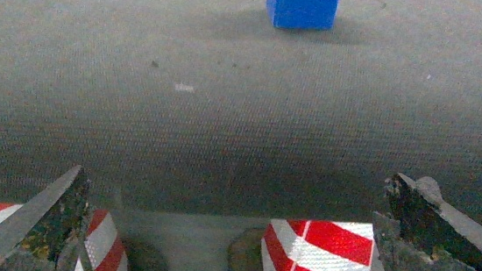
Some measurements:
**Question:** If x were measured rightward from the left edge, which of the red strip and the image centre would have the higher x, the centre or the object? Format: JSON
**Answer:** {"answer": "the object"}

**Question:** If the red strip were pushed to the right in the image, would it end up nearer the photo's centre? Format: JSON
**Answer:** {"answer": "no"}

